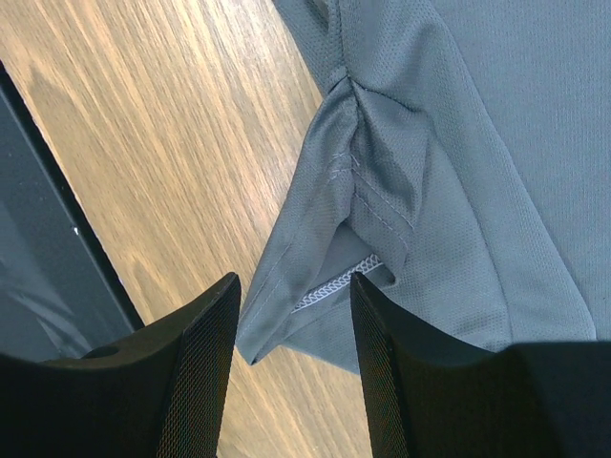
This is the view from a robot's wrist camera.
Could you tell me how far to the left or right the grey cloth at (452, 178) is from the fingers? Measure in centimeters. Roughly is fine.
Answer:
7 cm to the right
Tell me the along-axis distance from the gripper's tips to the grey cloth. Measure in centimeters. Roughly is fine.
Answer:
3 cm
